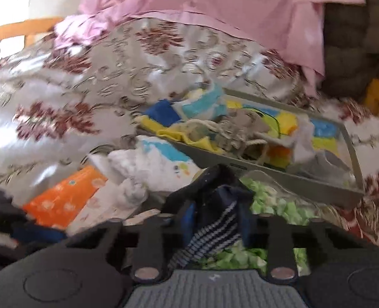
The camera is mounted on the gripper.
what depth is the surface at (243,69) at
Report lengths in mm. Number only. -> 566
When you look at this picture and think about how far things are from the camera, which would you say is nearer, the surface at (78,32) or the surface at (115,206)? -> surface at (115,206)
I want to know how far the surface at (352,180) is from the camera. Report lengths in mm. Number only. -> 280
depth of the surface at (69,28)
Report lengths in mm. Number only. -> 656
